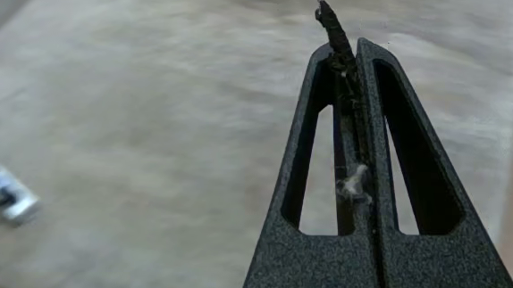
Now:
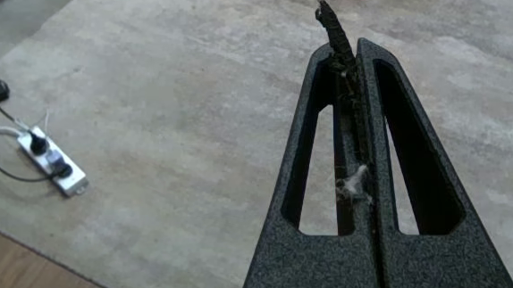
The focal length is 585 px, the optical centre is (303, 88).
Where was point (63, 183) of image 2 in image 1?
[9, 212]
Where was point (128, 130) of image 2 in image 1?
[78, 150]
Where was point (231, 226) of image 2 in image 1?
[191, 242]
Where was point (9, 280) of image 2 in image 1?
out of view
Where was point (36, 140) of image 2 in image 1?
out of view
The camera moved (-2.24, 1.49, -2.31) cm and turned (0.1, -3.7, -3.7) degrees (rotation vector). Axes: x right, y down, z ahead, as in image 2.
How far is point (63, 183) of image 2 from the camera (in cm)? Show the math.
In image 1: (9, 212)
Lens distortion: small
With the camera's turn undone = (9, 212) rotated by (-0.1, 3.7, 3.7) degrees = (48, 192)
Disparity in x = 48 − 63 = -15 px
Pixels from centre = 48 − 303 = -255 px
Depth = (focal length × move right − pixels from centre × move ahead) / disparity = (585 × (-2.24) − (-255) × (-2.31)) / (-15) = (-1310.4 − 589.05) / (-15) = -1899.45 / (-15) = 126.6 cm
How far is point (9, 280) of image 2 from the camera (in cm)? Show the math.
In image 1: out of view, so can't triangulate
Estimated depth ≈ 117.3 cm
